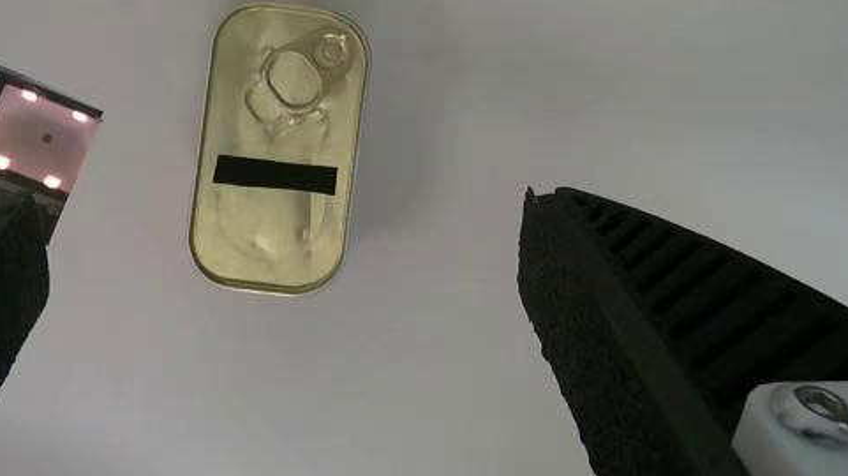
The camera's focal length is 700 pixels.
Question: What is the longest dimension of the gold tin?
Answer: Roughly 10.1 cm

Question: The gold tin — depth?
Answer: Roughly 24.2 cm

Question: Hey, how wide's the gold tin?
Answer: Roughly 5.4 cm

